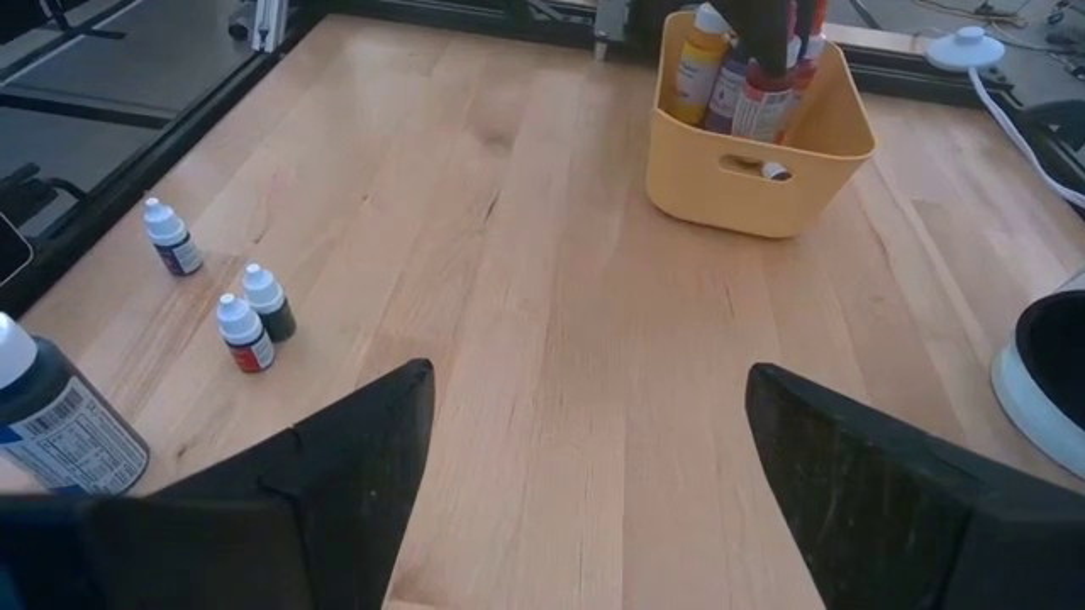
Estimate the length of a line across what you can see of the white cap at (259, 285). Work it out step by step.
Actual size ≈ 2.6 cm
Edges: (246, 266), (276, 311)
Size in the image = √((276 − 246)² + (311 − 266)²) = 54 px
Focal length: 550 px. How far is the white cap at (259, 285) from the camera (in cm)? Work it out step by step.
Distance = focal length × actual size / size in the image = 550 × 2.6 / 54 = 26.5 cm
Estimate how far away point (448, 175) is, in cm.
40.7
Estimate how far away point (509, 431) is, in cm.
27.1
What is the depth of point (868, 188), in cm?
45.0
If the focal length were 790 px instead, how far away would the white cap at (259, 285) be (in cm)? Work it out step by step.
Distance = focal length × actual size / size in the image = 790 × 2.6 / 54 = 38.0 cm
